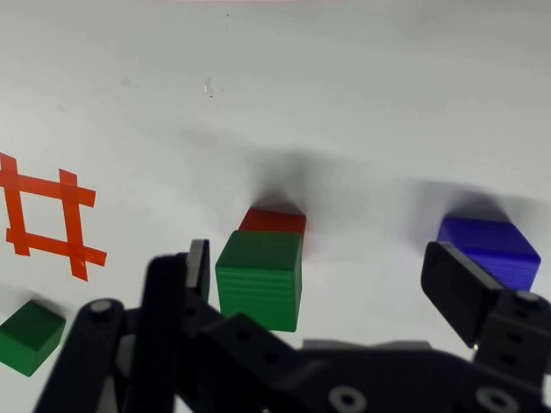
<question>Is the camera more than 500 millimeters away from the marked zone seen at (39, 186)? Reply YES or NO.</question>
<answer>NO.</answer>
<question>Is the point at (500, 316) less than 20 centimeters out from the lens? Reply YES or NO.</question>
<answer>YES.</answer>
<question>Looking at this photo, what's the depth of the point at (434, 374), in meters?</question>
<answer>0.083</answer>
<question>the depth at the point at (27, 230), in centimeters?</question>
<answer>38.6</answer>
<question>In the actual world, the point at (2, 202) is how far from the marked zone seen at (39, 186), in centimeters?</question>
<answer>5.5</answer>
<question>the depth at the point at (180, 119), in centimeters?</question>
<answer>31.2</answer>
